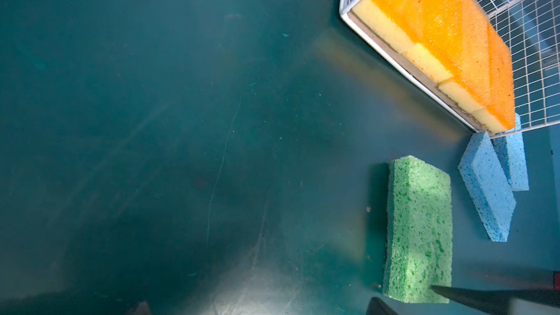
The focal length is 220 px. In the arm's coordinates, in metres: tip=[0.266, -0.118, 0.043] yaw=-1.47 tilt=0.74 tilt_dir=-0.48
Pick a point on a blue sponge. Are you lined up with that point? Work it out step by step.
Blue sponge: pixel (479, 167)
Spot straight below the gripper: (228, 284)
Error right in the image ≈ 0.315 m
Error up in the image ≈ 0.090 m
Image right, in the arm's axes = (cos(yaw), sin(yaw)) = (cos(-1.47), sin(-1.47)) = (0.101, -0.995)
Image up, in the arm's axes = (-sin(yaw), cos(yaw)) = (0.995, 0.101)
Move = error right * image right + error up * image up = 0.315 * (0.101, -0.995) + 0.090 * (0.995, 0.101) = (0.121, -0.304) m
New position = tip + move = (0.266, -0.118) + (0.121, -0.304) = (0.387, -0.422) m
Distance to move = sqrt(0.121^2 + (-0.304)^2) = 0.327 m
Lined up (within 0.02 m)? 0.327 >= 0.02, so no
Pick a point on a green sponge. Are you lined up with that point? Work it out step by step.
Green sponge: pixel (417, 267)
Spot straight below the gripper: (228, 284)
Error right in the image ≈ 0.154 m
Error up in the image ≈ -0.002 m
Image right, in the arm's axes = (cos(yaw), sin(yaw)) = (cos(-1.47), sin(-1.47)) = (0.101, -0.995)
Image up, in the arm's axes = (-sin(yaw), cos(yaw)) = (0.995, 0.101)
Move = error right * image right + error up * image up = 0.154 * (0.101, -0.995) + (-0.002) * (0.995, 0.101) = (0.014, -0.153) m
New position = tip + move = (0.266, -0.118) + (0.014, -0.153) = (0.280, -0.271) m
Distance to move = sqrt(0.014^2 + (-0.153)^2) = 0.154 m
Lined up (within 0.02 m)? 0.154 >= 0.02, so no
